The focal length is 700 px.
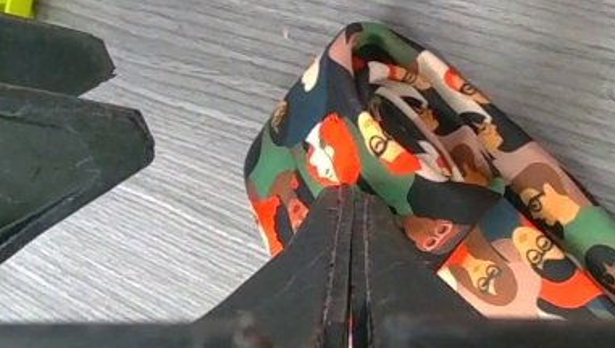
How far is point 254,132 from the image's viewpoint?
0.223 meters

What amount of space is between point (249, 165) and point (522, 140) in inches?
2.75

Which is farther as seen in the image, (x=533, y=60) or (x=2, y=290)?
(x=2, y=290)

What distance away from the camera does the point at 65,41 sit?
7.57 inches

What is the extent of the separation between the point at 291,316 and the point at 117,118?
0.255 feet

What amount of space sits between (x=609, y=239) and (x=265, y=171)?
8.5 cm

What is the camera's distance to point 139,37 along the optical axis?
0.243 meters

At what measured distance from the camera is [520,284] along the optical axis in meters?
0.173

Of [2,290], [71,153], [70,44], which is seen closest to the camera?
[71,153]

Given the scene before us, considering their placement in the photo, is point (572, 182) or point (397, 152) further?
point (572, 182)

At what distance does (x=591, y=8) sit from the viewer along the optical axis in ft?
0.537

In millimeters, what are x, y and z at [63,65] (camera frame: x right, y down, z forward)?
(-66, -30, 195)

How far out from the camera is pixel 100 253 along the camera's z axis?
0.268 m

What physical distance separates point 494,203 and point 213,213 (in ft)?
0.329

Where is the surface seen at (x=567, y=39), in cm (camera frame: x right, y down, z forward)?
(6.5, -3.4, 16.8)

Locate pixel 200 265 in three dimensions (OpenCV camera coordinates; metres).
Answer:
(-0.035, 0.030, 0.242)

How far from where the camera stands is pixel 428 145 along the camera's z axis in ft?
0.502

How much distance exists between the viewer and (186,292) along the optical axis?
0.812ft

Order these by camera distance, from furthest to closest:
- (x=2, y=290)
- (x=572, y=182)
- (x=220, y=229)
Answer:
(x=2, y=290) > (x=220, y=229) > (x=572, y=182)

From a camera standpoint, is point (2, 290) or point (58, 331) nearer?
point (58, 331)

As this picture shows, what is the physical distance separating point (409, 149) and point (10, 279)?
0.701ft

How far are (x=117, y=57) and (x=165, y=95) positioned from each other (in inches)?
1.02

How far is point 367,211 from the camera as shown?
132mm
